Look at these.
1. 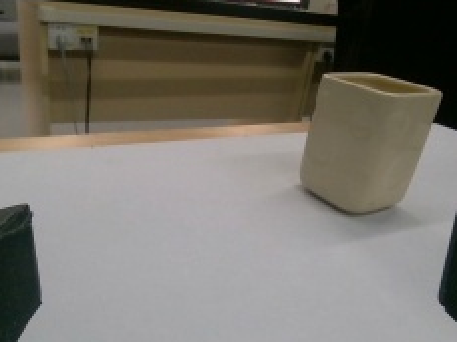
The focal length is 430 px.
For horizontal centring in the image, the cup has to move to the left.
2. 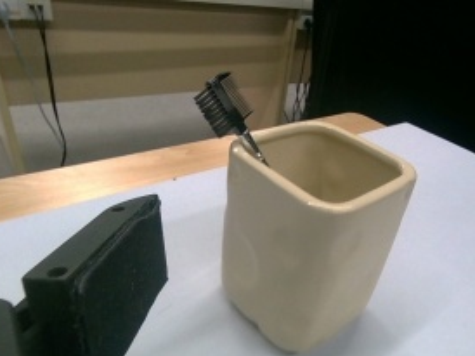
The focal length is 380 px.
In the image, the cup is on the right.
